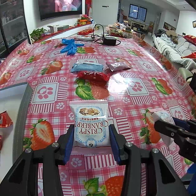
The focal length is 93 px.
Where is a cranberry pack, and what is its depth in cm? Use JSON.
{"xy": [90, 125], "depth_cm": 11.0}
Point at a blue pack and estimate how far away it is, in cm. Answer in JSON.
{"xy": [87, 67], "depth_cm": 25.8}
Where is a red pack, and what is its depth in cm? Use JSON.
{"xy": [93, 75], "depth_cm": 23.5}
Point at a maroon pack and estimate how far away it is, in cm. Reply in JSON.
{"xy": [118, 66], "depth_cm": 26.8}
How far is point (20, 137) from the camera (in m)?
0.139
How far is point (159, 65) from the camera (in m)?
0.319
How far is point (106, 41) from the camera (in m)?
0.403
